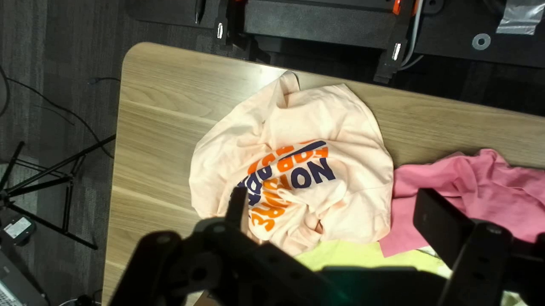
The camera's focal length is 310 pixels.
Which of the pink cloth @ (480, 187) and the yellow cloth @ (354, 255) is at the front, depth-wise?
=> the pink cloth
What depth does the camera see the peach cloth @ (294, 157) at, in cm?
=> approx. 43.3cm
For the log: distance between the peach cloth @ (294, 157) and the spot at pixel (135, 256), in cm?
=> approx. 34.3cm
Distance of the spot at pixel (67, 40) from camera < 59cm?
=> no
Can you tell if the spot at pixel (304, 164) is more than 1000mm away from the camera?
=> no
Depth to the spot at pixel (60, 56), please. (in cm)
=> approx. 145.0cm
